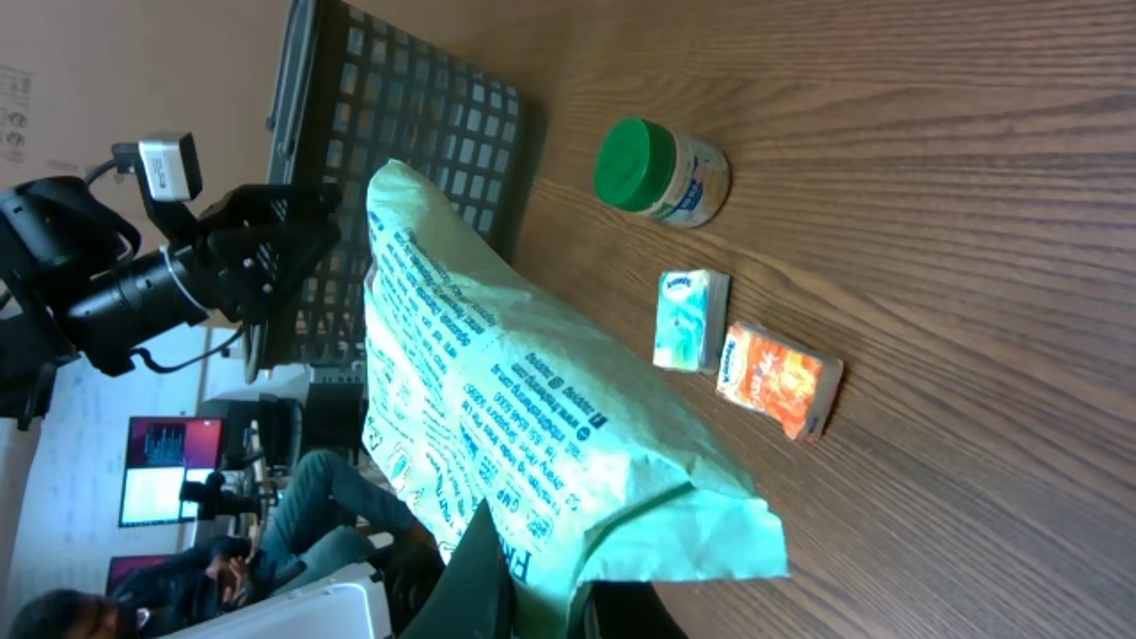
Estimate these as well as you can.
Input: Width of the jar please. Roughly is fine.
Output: 6 cm
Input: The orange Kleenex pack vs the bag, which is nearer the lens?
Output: the bag
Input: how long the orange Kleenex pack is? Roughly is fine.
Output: 7 cm
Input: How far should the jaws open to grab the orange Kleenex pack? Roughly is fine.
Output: 5 cm
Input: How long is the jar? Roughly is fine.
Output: 10 cm
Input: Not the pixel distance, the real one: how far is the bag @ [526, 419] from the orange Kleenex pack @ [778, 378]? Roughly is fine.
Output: 30 cm
